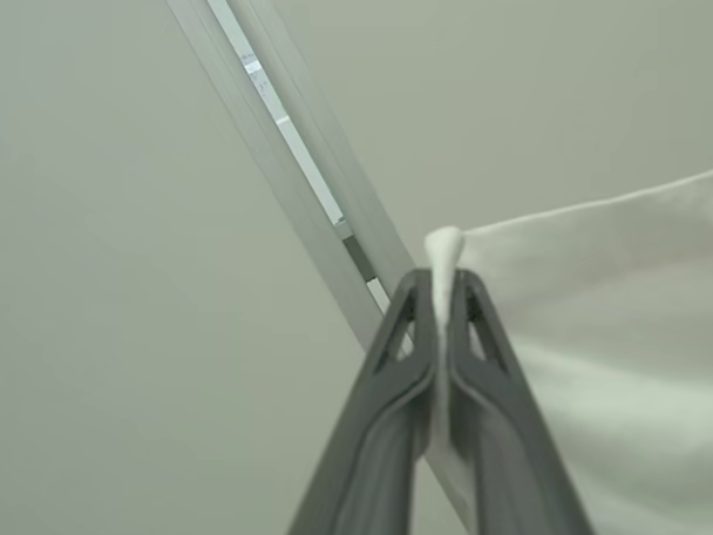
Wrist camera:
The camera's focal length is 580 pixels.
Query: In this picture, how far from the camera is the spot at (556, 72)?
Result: 576 millimetres
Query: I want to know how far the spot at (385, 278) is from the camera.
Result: 530 millimetres
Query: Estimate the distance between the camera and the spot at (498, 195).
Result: 555 millimetres
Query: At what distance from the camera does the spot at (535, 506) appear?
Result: 60 millimetres
